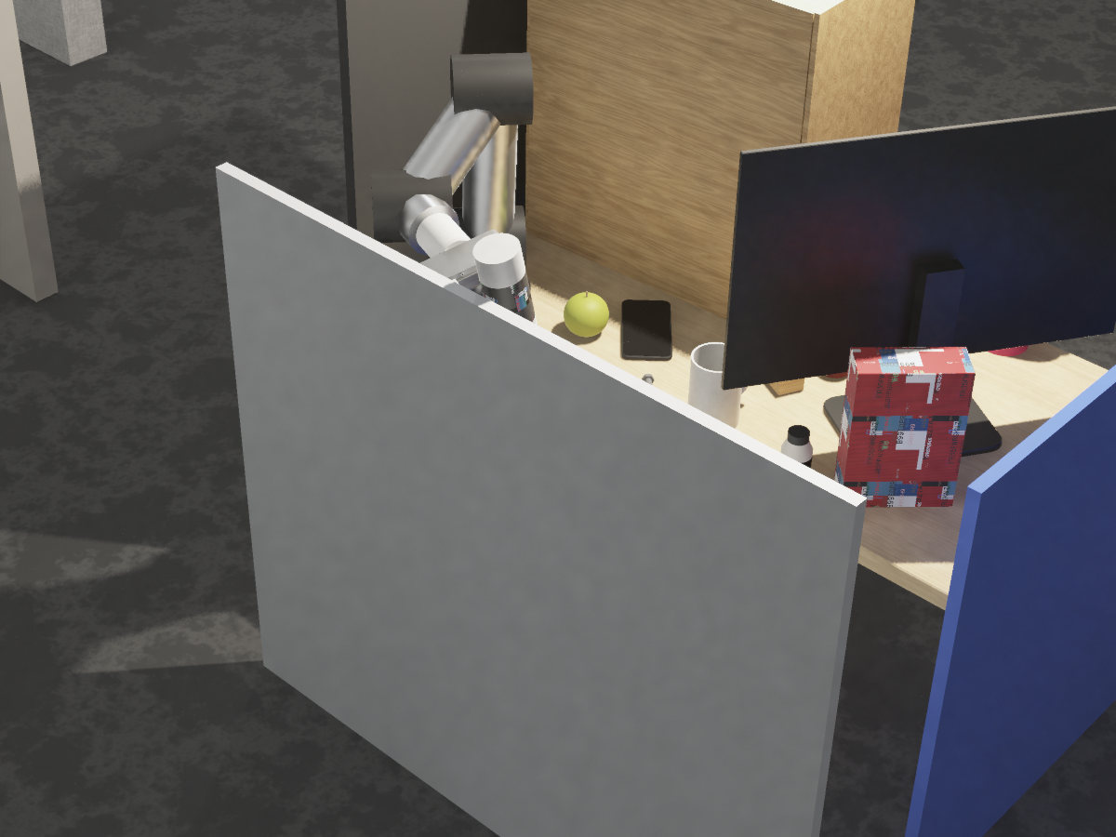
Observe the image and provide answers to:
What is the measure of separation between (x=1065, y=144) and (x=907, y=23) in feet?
1.306

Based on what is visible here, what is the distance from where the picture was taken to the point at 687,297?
3.068 meters

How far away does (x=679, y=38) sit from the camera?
2.839 meters

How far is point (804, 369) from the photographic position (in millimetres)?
2703

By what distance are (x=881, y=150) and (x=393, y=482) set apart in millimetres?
806

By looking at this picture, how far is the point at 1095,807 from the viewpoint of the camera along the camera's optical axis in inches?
120.10

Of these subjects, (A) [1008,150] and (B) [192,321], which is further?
(B) [192,321]

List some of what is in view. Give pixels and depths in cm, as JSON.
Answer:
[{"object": "box", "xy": [904, 424], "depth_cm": 259.1}]

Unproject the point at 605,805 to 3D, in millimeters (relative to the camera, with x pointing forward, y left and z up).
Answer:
(2744, -66, -538)

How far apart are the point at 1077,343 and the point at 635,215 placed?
1.406 meters

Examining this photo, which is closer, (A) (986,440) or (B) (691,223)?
(A) (986,440)

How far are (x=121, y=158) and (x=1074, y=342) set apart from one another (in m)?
2.208

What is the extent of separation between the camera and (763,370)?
268.4cm

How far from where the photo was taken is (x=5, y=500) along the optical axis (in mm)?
3606

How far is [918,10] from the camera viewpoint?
5369 millimetres

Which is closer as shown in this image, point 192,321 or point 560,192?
point 560,192

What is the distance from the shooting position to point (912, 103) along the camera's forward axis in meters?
4.929

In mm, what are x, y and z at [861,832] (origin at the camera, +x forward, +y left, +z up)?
(3001, -461, -629)
